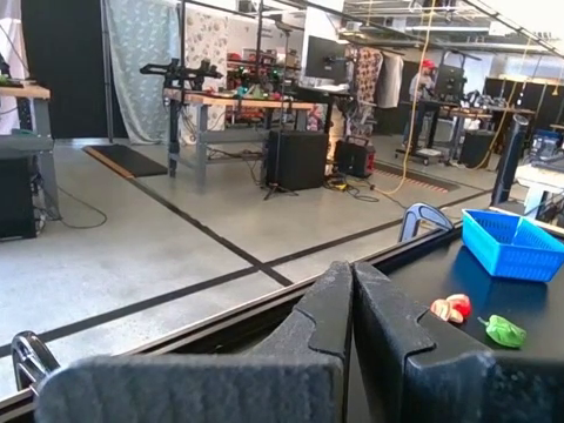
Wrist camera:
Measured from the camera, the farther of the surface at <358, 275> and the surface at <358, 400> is the surface at <358, 400>.
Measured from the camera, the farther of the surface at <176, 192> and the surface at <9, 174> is the surface at <176, 192>.
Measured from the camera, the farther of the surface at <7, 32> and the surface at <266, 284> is the surface at <7, 32>.
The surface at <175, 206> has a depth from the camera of 3.2 m.
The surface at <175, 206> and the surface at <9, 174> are 1.1 m apart.
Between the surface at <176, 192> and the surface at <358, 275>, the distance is 3.5 m.
